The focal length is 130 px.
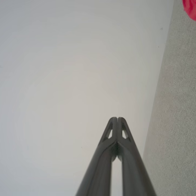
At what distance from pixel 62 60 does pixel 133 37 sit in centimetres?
30.4

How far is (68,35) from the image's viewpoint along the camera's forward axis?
525mm

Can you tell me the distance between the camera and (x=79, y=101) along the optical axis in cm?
65.4

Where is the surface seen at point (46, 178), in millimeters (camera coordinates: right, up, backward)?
(-324, -514, -895)

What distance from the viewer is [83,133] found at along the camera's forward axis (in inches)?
27.95

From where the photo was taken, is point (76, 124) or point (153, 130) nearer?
point (153, 130)

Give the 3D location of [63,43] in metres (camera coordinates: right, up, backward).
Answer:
(-0.133, 0.209, -0.540)

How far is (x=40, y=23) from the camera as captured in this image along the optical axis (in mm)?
505

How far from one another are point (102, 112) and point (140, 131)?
229 mm

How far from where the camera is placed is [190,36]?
20.1cm

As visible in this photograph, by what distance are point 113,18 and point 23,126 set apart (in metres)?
0.657

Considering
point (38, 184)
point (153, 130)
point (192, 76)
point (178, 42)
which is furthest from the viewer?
point (38, 184)

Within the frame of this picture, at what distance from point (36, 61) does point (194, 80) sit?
0.566 meters

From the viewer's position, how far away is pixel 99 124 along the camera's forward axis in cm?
69.9

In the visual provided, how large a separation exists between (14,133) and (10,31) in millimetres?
495

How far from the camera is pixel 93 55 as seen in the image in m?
0.562

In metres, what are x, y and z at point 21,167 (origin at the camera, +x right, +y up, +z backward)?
(-0.460, -0.420, -0.858)

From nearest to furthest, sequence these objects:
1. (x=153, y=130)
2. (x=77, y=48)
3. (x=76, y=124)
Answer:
(x=153, y=130) → (x=77, y=48) → (x=76, y=124)

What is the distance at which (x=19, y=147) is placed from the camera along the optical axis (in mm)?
786

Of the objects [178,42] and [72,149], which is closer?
[178,42]

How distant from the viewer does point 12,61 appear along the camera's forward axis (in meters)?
0.582

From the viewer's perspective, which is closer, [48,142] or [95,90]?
[95,90]

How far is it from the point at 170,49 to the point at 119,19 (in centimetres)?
29.9
